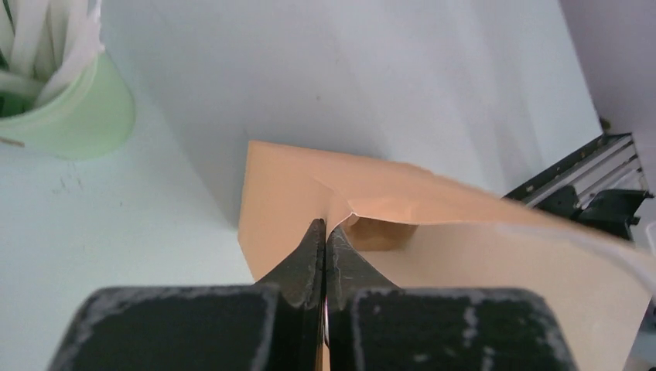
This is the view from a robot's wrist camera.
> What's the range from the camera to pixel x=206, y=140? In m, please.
0.380
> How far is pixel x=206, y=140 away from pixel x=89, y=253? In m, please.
0.166
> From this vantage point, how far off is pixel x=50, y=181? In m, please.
0.326
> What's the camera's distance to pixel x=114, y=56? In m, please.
0.351
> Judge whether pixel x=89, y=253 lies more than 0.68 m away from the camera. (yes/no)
No
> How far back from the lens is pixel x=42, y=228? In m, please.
0.322
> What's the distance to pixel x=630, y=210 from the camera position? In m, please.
0.418
